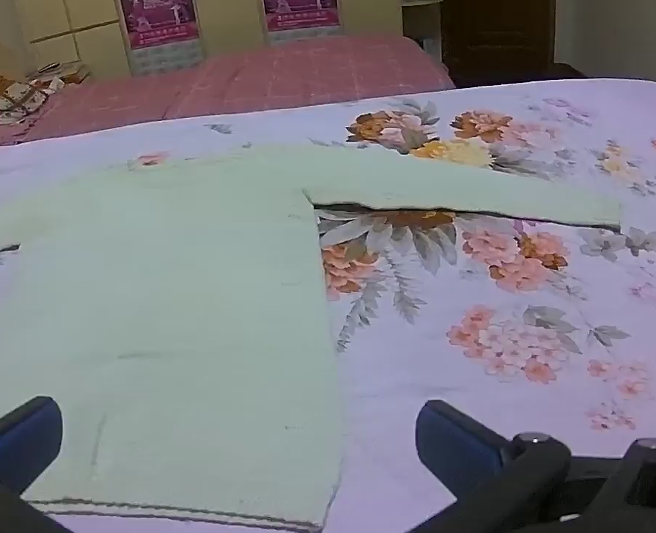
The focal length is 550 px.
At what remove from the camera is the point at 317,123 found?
86.2 cm

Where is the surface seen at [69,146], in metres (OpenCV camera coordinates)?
(-0.455, -0.219, 0.880)

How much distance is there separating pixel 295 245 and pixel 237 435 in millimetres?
243

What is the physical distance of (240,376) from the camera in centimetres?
44.0

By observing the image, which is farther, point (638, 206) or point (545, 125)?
point (545, 125)

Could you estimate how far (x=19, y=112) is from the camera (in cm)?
201.0

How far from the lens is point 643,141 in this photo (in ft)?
2.40

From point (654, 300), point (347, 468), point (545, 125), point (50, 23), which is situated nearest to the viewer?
point (347, 468)

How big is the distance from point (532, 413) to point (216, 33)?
2.86 meters

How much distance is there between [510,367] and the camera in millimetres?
433

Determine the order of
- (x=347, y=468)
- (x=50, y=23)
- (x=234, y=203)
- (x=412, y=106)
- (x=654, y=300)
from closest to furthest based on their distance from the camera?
1. (x=347, y=468)
2. (x=654, y=300)
3. (x=234, y=203)
4. (x=412, y=106)
5. (x=50, y=23)

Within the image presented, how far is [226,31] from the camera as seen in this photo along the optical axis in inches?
109.14

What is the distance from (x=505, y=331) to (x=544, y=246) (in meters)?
0.14

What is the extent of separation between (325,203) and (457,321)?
23.8cm

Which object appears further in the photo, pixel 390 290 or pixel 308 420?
pixel 390 290

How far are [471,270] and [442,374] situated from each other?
140mm

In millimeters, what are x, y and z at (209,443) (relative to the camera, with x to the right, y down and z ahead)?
(-86, 132, 384)

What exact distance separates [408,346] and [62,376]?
308 mm

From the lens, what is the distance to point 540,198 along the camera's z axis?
627mm

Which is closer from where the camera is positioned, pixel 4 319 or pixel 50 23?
pixel 4 319

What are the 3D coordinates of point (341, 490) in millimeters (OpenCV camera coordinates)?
(12, 153, 352)

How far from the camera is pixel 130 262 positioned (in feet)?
1.91

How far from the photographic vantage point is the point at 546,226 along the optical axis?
1.911 feet
